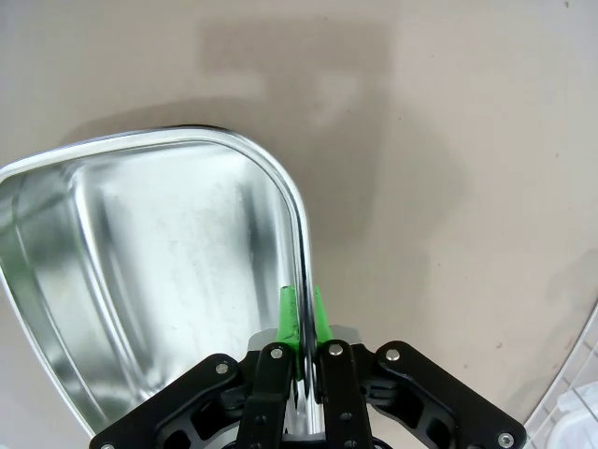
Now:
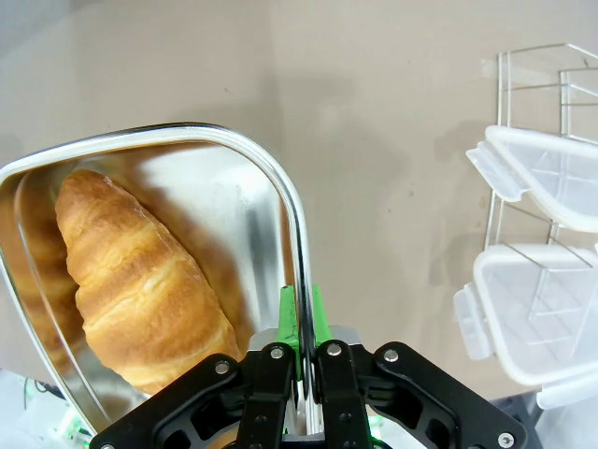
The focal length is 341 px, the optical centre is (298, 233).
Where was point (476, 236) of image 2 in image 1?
[547, 377]
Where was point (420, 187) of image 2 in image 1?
[512, 337]
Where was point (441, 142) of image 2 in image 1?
[558, 279]
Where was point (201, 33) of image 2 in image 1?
[181, 32]
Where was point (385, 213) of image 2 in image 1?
[459, 369]
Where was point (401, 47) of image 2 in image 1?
[554, 126]
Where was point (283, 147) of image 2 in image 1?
[330, 284]
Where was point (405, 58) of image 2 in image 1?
[556, 148]
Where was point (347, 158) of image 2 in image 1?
[431, 305]
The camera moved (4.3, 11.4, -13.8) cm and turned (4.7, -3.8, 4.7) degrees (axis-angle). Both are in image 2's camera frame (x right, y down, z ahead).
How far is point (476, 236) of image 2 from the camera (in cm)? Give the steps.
Same point in image 1: (547, 377)
Lens distortion: too large to triangulate
Depth by eye ≈ 32.2 cm
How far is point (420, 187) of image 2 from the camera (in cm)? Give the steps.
Same point in image 1: (512, 337)
Lens distortion: too large to triangulate
Depth by eye ≈ 30.8 cm
